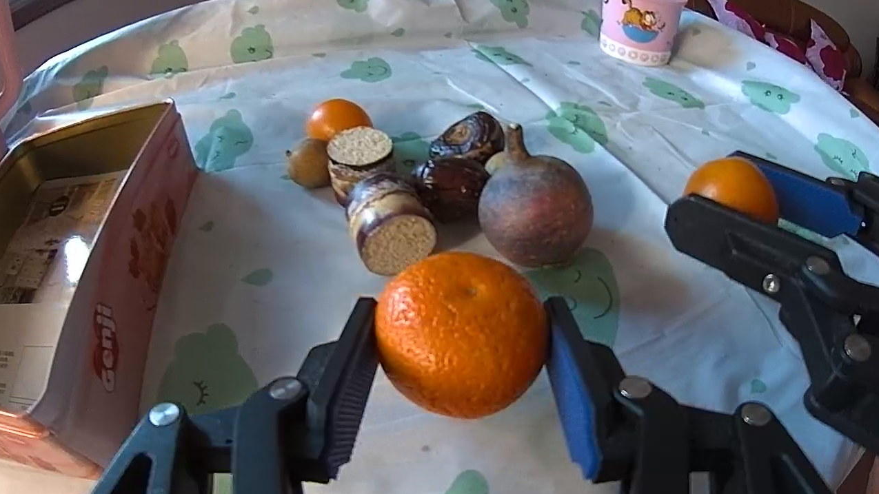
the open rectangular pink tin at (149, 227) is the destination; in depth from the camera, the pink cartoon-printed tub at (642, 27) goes closer
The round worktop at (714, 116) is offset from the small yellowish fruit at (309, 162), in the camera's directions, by 11.9 inches right, 2.2 inches up and 4.6 inches forward.
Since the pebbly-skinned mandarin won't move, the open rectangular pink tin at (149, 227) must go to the right in the image to meet it.
